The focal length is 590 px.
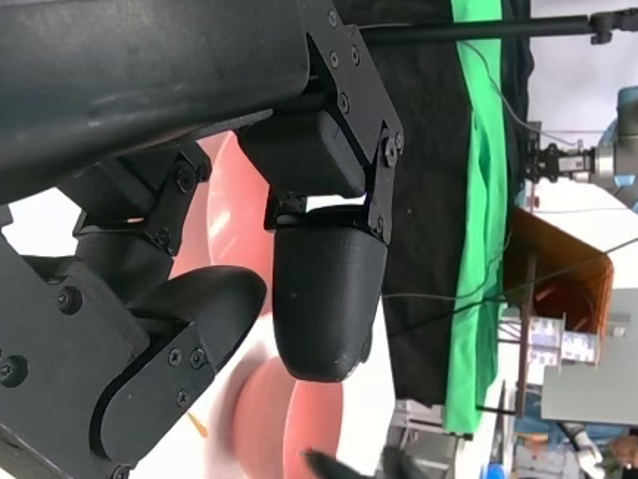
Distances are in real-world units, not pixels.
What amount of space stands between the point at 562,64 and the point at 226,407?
5.731 feet

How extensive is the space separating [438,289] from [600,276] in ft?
1.122

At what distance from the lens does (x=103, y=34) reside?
0.063m

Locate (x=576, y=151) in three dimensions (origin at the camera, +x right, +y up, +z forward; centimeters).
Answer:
(57.5, 19.7, 129.8)

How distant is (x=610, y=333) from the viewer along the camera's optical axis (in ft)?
5.192

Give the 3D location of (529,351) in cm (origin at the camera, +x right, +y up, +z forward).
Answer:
(39.3, -20.9, 108.5)

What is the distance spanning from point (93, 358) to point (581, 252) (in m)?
1.206

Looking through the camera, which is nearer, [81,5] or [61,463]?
[81,5]

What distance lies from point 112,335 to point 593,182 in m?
1.402

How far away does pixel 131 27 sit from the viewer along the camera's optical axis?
0.066 m

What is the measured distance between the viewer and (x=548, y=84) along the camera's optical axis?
1.859 meters

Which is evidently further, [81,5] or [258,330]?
[258,330]

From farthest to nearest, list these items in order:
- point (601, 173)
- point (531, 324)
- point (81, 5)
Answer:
point (601, 173) > point (531, 324) > point (81, 5)

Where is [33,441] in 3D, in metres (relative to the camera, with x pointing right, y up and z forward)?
(-0.039, -0.027, 0.079)

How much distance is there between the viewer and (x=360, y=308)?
137mm

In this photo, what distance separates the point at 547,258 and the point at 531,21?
0.588m

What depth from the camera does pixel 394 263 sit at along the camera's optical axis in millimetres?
1026

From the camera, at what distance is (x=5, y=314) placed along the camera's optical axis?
74 mm

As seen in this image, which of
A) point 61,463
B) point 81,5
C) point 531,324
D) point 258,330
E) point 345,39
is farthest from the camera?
point 531,324

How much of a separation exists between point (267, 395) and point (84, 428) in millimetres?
353

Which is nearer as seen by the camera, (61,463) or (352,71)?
(61,463)

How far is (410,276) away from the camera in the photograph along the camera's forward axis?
3.374 feet

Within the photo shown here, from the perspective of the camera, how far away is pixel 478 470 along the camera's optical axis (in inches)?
59.29
